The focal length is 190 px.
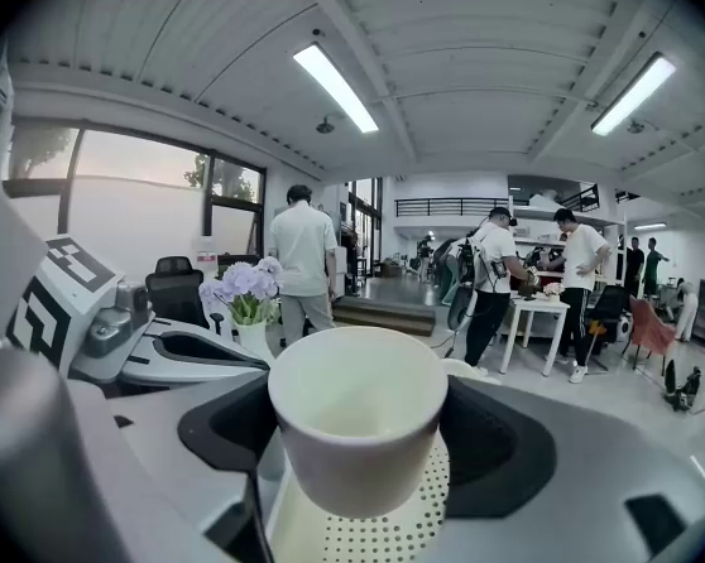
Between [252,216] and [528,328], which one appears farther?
[252,216]

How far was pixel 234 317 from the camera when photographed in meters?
0.317

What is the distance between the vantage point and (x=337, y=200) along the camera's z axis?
4.288 meters

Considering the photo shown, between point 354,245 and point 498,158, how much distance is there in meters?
3.049

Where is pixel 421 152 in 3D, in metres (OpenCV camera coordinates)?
(1.098, -2.119, 2.654)

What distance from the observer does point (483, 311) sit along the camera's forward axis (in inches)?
57.31

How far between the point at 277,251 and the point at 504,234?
184.4 cm

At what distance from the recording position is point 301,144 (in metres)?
2.625

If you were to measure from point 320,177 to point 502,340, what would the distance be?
13.778ft

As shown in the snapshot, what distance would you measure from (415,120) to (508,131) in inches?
50.32

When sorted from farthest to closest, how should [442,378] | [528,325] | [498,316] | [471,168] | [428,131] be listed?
[471,168], [428,131], [528,325], [498,316], [442,378]

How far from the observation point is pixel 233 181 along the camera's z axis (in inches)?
93.97

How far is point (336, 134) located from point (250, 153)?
1.270 meters

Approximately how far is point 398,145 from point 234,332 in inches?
139.27

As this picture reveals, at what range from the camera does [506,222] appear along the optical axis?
4.537ft

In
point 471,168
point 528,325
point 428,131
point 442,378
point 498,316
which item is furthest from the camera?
point 471,168

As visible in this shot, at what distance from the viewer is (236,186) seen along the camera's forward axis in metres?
2.465

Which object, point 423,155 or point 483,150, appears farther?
point 423,155

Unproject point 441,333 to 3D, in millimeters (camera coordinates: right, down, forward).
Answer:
(1257, 743, 2482)

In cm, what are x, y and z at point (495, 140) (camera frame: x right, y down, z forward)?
(200.2, -202.0, 193.1)

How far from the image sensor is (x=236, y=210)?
2.550 metres

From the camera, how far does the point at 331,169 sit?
3585 millimetres

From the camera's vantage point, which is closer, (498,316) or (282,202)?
(498,316)
